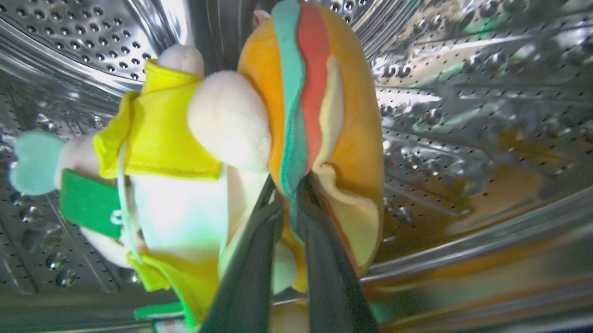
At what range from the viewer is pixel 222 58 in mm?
302
